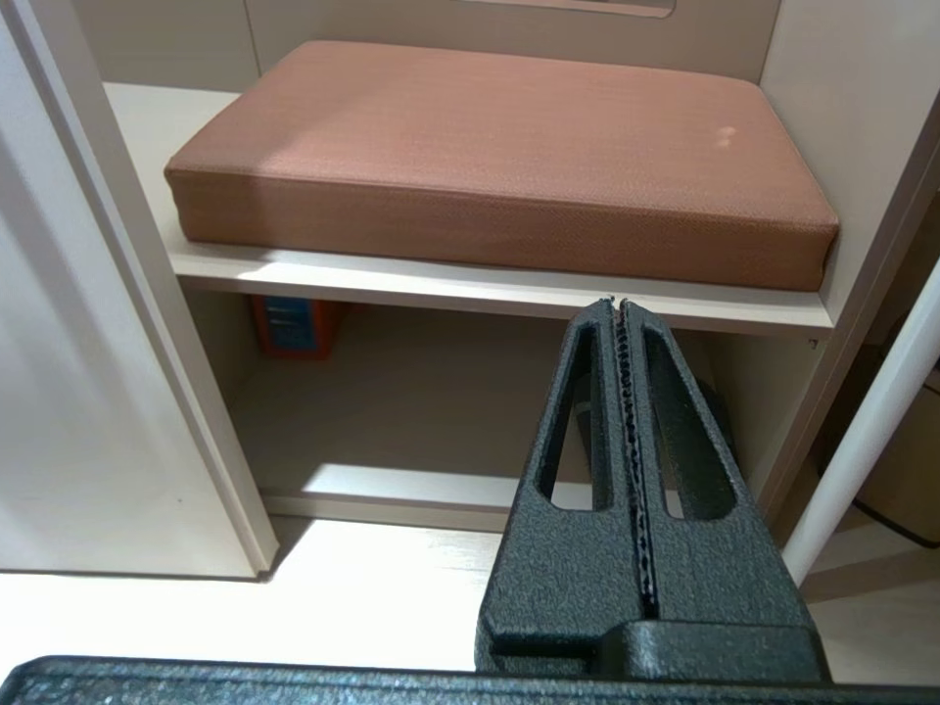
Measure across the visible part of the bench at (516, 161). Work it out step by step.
Actual size ≈ 67.6 cm
Opposite edges: (196, 135), (819, 186)
Size in the image = √((819 − 196)² + (186 − 135)²) = 625 px
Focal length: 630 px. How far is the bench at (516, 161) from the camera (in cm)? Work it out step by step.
Depth = focal length × actual size / size in the image = 630 × 67.6 / 625 = 68.1 cm
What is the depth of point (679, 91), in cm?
87.5
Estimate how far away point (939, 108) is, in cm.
49.9
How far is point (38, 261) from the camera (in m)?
0.522
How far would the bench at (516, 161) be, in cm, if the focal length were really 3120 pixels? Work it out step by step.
Depth = focal length × actual size / size in the image = 3120 × 67.6 / 625 = 337.5 cm
